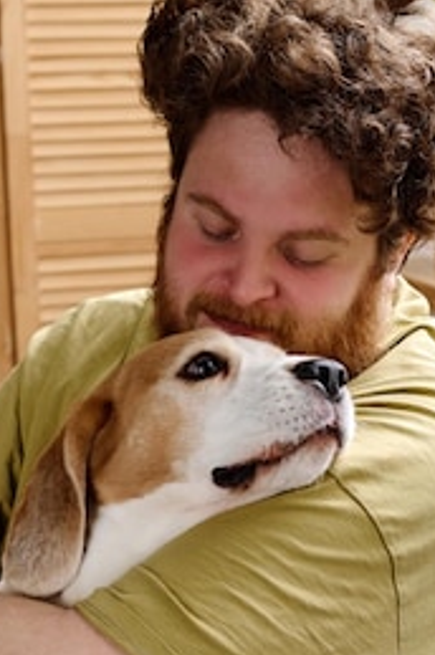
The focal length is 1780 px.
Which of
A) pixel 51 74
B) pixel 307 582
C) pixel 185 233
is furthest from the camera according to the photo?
pixel 51 74

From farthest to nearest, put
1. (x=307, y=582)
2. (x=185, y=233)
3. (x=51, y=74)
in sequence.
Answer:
(x=51, y=74), (x=185, y=233), (x=307, y=582)

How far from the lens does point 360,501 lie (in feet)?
4.44

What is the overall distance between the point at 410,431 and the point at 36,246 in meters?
1.96

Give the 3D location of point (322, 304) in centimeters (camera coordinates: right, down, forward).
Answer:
(9, -2, 153)

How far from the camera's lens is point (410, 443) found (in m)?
1.41

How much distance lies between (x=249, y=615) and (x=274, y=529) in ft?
0.23

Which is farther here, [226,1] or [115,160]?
[115,160]

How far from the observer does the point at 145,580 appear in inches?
52.7

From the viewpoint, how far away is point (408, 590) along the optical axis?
4.48ft

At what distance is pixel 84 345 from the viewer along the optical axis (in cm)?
180

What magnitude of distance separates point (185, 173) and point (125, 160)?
68.9 inches

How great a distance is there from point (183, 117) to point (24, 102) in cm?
169

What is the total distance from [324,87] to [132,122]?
1.88 m

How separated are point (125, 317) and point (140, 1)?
1.61m

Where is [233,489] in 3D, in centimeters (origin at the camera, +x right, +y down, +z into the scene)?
(1, 13, 143)

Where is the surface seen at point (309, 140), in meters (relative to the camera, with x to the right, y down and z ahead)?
(0.08, -0.15, 1.49)

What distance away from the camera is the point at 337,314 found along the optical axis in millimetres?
1540

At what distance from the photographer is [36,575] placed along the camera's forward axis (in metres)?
1.47

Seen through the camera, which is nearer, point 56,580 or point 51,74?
point 56,580

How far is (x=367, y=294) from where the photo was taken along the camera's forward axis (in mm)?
1552

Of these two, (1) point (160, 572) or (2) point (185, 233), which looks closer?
(1) point (160, 572)

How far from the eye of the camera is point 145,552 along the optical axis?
1.48 m
